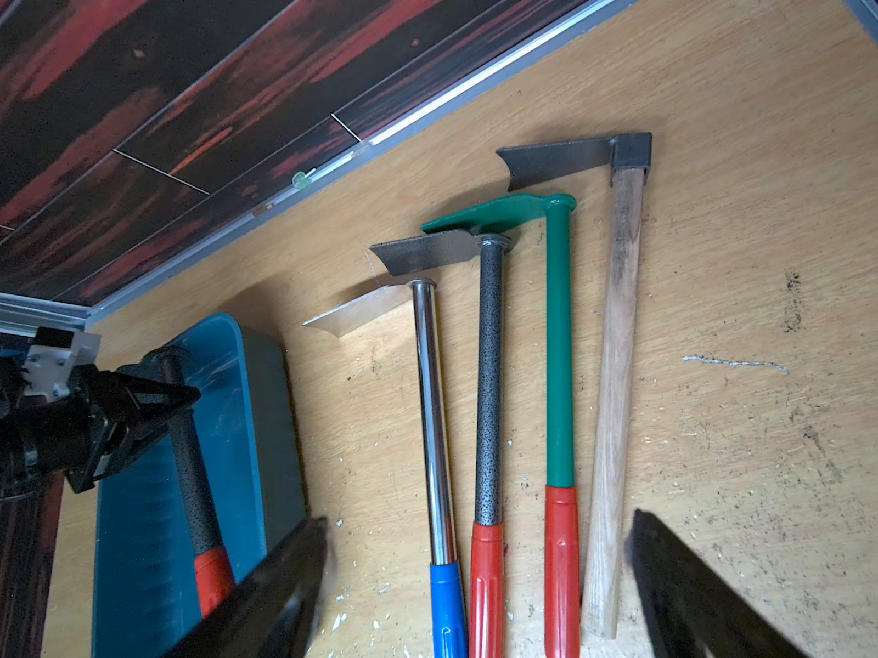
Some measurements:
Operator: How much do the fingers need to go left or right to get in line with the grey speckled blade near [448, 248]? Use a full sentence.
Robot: Laterally, the grey speckled blade near [448, 248] lies away from the gripper tips by 2 cm to the left.
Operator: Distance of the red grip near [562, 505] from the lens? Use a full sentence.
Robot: From the lens, the red grip near [562, 505] is about 28 cm away.
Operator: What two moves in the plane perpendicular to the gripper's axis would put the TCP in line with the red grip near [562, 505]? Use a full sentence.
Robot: The sideways and vertical offset from the gripper's axis to the red grip near [562, 505] is 7 cm to the right and 15 cm down.
